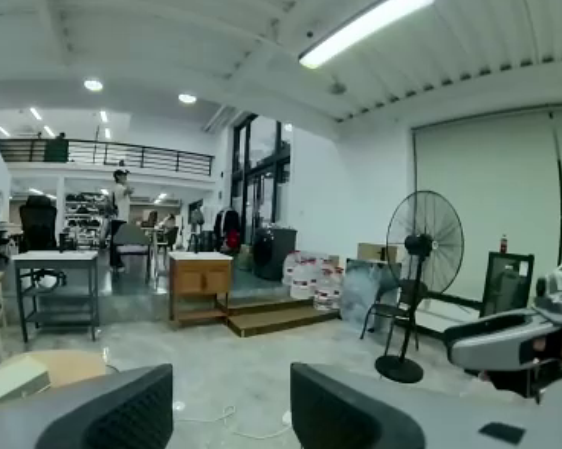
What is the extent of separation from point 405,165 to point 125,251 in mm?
3952

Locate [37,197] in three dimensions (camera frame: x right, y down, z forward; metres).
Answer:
(-3.105, -0.479, 1.992)

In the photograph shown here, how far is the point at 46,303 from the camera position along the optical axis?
1444mm

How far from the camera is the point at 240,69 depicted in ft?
7.63

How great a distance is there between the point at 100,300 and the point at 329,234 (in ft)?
11.04

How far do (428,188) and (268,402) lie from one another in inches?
120.95

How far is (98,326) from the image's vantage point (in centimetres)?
167.0

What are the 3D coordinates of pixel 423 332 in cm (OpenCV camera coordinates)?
(171.1, 118.1, 237.7)

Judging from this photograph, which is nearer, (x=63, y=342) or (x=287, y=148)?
(x=63, y=342)

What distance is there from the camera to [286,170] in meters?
5.14

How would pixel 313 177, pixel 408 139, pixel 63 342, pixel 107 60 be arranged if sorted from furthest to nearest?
1. pixel 313 177
2. pixel 408 139
3. pixel 107 60
4. pixel 63 342

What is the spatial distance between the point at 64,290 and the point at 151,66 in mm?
2607

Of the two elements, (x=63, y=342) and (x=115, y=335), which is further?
(x=115, y=335)

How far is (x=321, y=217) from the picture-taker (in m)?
3.98

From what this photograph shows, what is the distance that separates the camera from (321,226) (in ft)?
12.97

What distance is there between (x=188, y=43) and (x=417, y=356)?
3722 mm

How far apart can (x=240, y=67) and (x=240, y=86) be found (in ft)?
0.68

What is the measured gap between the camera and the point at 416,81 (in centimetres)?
246.3

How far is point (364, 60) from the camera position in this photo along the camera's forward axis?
7.329ft

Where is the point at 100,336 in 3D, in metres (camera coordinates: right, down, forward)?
(-1.602, 0.993, 1.499)

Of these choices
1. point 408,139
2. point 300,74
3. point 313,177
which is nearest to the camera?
point 300,74

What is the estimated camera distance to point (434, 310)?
2.37 metres

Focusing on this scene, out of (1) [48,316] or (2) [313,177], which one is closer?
(1) [48,316]
